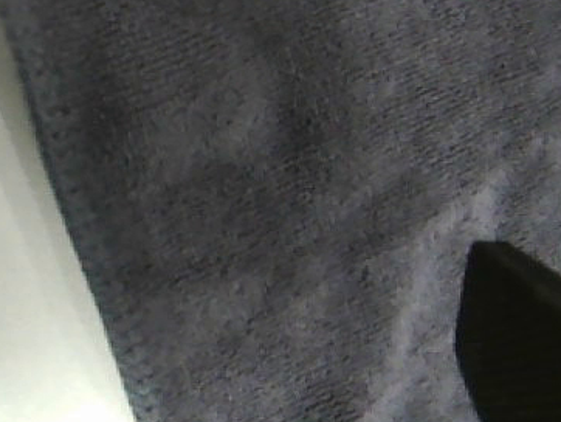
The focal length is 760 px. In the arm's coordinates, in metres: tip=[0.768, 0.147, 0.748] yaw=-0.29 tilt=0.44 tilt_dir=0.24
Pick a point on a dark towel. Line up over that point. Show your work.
Dark towel: pixel (409, 42)
Going straight down, the gripper lands at: (150, 249)
Gap right in the image ≈ 0.058 m
Gap up in the image ≈ 0.038 m
Image right, in the arm's axes = (cos(yaw), sin(yaw)) = (cos(-0.29), sin(-0.29)) = (0.958, -0.286)
Image up, in the arm's axes = (-sin(yaw), cos(yaw)) = (0.286, 0.958)
Move = gap right * image right + gap up * image up = 0.058 * (0.958, -0.286) + 0.038 * (0.286, 0.958) = (0.066, 0.020) m
Goal = tip + move = (0.768, 0.147) + (0.066, 0.020) = (0.834, 0.167) m
Distance to move = sqrt(0.066^2 + 0.020^2) = 0.069 m
Lined up to begin with (within 0.02 m)? 0.069 >= 0.02, so no
